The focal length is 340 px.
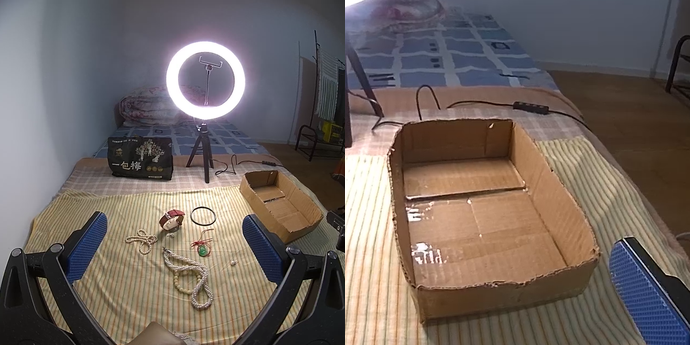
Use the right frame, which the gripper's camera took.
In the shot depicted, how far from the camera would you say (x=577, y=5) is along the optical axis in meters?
1.725

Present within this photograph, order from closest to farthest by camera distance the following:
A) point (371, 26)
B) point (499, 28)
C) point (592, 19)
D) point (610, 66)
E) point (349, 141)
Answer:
point (349, 141) < point (371, 26) < point (499, 28) < point (592, 19) < point (610, 66)

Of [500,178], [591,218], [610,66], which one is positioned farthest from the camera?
[610,66]

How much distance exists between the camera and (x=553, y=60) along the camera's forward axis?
189.5 centimetres

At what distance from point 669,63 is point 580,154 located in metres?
1.936

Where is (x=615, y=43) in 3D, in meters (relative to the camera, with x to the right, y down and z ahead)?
(0.621, -0.768, 1.916)

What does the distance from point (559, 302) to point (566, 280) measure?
4.5 centimetres

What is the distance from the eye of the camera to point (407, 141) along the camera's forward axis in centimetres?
43.4

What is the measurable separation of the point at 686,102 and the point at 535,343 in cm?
191.1

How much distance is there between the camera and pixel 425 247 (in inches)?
13.31

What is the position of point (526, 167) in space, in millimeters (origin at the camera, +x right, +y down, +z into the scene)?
(12, -6, 442)

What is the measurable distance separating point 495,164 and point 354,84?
0.458 metres

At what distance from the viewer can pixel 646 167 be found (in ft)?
3.922

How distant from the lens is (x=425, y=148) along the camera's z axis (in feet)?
1.475

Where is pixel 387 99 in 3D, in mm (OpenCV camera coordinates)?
(-254, -141, 618)

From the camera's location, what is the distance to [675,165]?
1.227 m

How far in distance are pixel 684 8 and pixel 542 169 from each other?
209.2cm

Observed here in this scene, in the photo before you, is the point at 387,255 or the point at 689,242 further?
the point at 689,242

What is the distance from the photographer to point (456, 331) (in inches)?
10.74

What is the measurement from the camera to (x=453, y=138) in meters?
0.459

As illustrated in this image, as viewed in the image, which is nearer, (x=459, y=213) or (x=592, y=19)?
(x=459, y=213)

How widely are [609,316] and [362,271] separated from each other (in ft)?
0.812

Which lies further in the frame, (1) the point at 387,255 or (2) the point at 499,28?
(2) the point at 499,28
